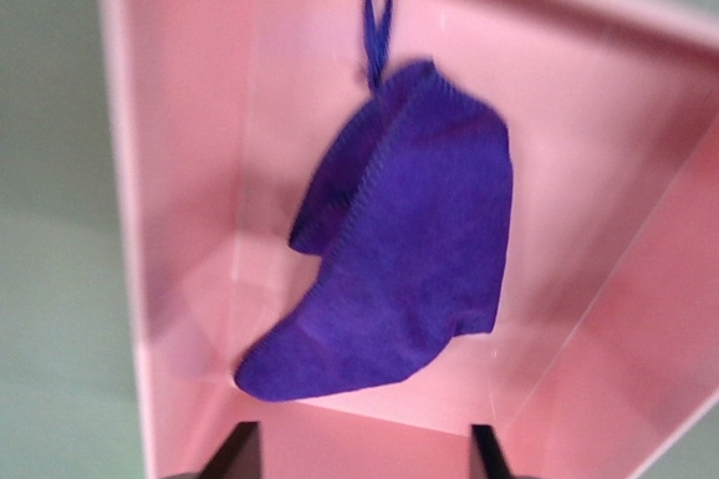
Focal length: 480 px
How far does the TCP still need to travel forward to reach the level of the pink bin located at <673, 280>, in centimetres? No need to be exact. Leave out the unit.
8
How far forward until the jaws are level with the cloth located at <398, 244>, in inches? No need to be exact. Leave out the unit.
3
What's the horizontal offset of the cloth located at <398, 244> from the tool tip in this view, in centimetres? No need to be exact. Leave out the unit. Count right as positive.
1
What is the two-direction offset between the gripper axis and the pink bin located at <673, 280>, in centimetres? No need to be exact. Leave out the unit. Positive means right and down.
15, -5
